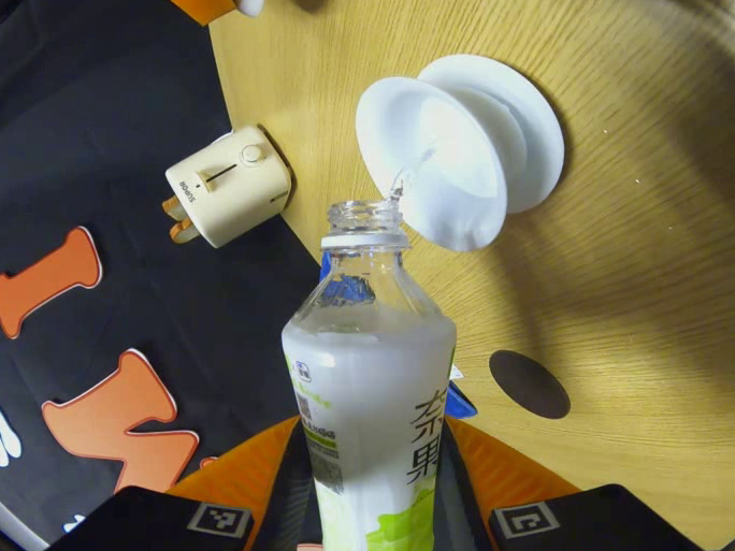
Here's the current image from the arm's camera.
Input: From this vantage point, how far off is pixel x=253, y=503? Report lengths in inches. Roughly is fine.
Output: 3 inches or so.
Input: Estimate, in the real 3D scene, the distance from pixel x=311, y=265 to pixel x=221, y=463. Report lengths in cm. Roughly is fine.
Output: Close to 60 centimetres.
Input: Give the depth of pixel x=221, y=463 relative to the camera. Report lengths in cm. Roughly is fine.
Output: It's 10 centimetres away.
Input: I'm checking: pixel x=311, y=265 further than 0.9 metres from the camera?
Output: No
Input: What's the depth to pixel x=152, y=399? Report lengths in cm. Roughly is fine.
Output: About 48 centimetres.
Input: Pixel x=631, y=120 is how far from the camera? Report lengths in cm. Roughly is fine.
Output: Looks like 10 centimetres.
